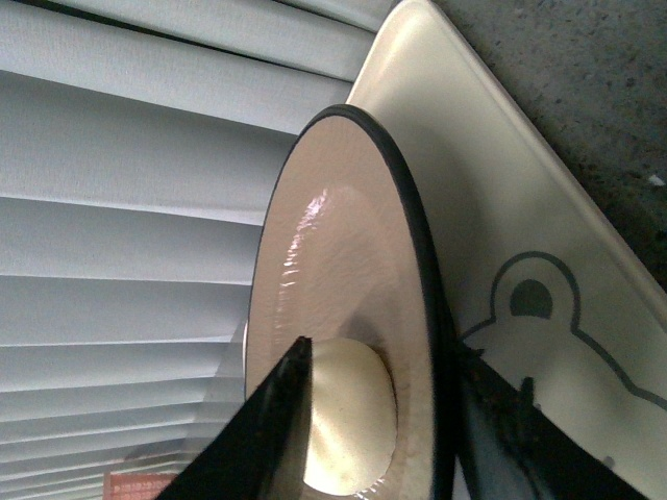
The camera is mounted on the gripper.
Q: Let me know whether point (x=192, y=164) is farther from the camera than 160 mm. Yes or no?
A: Yes.
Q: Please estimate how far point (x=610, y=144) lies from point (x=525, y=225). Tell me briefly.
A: From point (x=610, y=144) to point (x=525, y=225) it is 32 mm.
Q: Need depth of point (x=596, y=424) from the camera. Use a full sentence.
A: In this image, the depth of point (x=596, y=424) is roughly 107 mm.
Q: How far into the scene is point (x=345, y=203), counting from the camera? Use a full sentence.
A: As far as I can tell, point (x=345, y=203) is 196 mm from the camera.
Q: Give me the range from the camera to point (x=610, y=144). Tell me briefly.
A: Measured from the camera, point (x=610, y=144) is 116 mm away.
